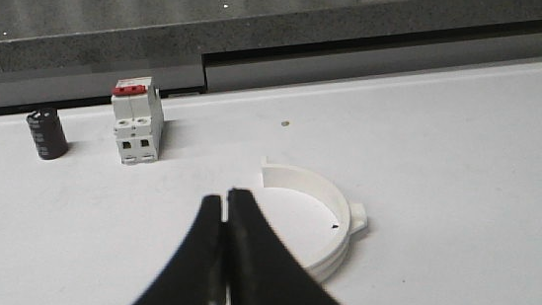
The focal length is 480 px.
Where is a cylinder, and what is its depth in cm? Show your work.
Position in the image: (44, 123)
Endpoints: (39, 109), (56, 157)
Size in the image = sqrt((56 - 39)^2 + (157 - 109)^2) = 51 px
Real size: about 5.1 cm
Distance = focal length * real size / size in the image = 480 * 5.1 / 51 = 48.0 cm
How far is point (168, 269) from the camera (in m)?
0.081
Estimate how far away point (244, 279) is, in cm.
8.1
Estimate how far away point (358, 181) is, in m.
0.417
